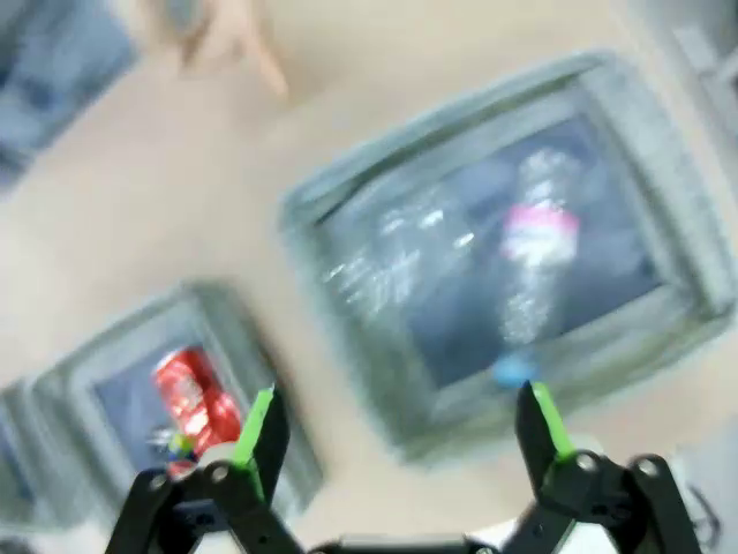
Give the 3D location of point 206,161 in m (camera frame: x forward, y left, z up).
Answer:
(0.368, 0.150, 0.121)

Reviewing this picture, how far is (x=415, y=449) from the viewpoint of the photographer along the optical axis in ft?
0.95

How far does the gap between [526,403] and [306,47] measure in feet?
1.16

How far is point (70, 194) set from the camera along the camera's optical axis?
0.41 metres

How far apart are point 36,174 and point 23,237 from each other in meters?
0.09

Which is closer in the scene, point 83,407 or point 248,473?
point 248,473

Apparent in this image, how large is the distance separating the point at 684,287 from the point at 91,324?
59.3 centimetres

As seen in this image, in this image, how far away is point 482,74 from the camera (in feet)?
1.03

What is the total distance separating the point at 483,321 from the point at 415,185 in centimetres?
12.0

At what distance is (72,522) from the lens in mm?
393

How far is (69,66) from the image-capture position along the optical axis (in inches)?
14.85

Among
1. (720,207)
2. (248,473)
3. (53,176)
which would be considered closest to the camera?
(248,473)

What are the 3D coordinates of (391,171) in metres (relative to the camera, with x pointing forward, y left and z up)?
(0.322, -0.020, 0.092)

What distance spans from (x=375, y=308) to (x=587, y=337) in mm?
175

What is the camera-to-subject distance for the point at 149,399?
1.320ft

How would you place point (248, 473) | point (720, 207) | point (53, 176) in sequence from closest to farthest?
point (248, 473) → point (720, 207) → point (53, 176)

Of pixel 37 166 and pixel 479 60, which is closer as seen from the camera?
pixel 479 60

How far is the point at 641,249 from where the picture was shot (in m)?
0.29

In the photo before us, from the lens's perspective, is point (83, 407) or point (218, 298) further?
point (83, 407)

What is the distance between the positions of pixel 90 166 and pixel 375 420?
1.361 feet

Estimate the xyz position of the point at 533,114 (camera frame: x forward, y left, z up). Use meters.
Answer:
(0.297, -0.132, 0.138)

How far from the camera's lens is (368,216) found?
33.6 centimetres

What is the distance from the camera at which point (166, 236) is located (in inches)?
15.12
